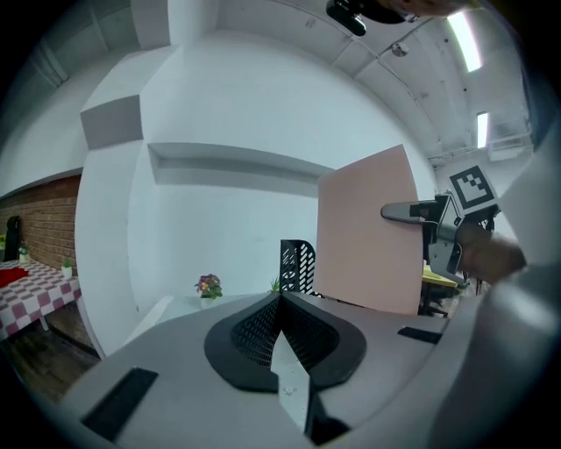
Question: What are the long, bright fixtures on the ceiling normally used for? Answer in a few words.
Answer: lighting the room

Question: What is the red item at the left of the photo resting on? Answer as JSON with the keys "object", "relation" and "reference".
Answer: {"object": "red item", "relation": "on", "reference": "table with a checkered cloth"}

Question: Find the depth of the folder at (368, 232). (in inches)
Answer: The folder at (368, 232) lies at roughly 9.3 inches from the camera.

Question: Give me the range from the camera to the point at (308, 156). (in inches)
Answer: From the viewpoint of this photo, the point at (308, 156) is 27.1 inches away.

Question: Compare the depth of the point at (298, 265) and the point at (273, 205); which is closer to the camera?
Answer: Checking the point at (298, 265) against the point at (273, 205), the one with less depth is the point at (298, 265).

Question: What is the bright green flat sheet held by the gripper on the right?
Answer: The flat sheet held by the gripper on the right is pale pinkish beige, not bright green.

